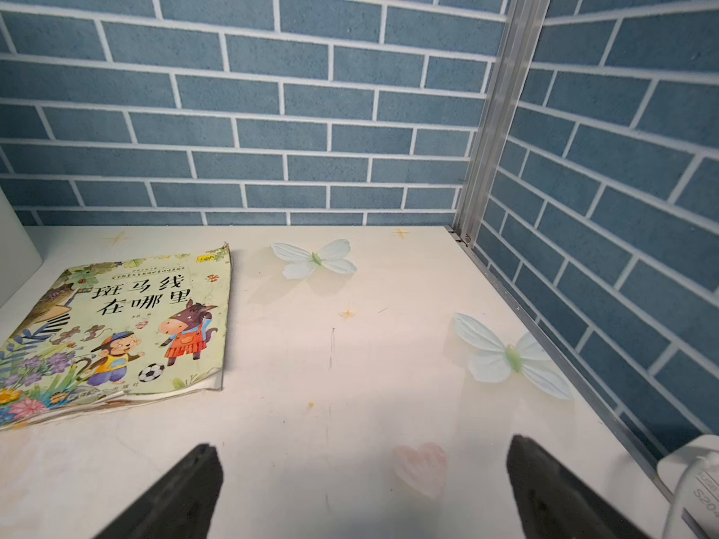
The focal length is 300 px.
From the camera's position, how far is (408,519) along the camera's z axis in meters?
0.175

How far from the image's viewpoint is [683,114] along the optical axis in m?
0.241

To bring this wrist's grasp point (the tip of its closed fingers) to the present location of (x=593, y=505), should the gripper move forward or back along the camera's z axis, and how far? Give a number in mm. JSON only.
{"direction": "back", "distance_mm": 28}

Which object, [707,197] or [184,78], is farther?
[184,78]

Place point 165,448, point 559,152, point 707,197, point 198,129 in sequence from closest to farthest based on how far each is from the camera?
point 165,448 → point 707,197 → point 559,152 → point 198,129

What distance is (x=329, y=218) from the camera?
0.483m

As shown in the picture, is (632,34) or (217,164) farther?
(217,164)

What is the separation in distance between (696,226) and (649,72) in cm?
13.0

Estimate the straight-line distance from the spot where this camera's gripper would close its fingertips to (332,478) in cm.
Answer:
12.0

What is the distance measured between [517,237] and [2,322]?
56.8cm

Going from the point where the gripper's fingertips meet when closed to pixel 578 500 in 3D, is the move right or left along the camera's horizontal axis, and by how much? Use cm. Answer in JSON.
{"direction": "right", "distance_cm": 4.9}

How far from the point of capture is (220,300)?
0.992 ft

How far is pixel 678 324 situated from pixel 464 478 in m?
0.215

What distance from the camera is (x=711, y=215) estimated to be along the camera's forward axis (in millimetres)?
226

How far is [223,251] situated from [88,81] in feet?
0.773

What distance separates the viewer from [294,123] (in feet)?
1.347

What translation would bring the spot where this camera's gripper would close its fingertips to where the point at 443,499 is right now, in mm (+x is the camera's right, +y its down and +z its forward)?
(53, 80, 92)

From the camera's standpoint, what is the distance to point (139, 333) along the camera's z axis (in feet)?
0.864

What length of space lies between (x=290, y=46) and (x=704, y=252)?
1.431ft

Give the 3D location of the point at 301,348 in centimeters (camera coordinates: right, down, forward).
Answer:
(-5.2, 6.7, 27.1)

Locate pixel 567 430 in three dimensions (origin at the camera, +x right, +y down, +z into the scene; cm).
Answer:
(16.3, 11.8, 23.6)

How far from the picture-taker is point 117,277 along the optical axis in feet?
1.055

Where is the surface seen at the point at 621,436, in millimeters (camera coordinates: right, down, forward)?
(211, 126, 242)

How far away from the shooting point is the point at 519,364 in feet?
0.943

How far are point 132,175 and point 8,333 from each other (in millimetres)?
237

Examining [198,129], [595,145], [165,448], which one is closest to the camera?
[165,448]

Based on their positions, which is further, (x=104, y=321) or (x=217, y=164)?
(x=217, y=164)
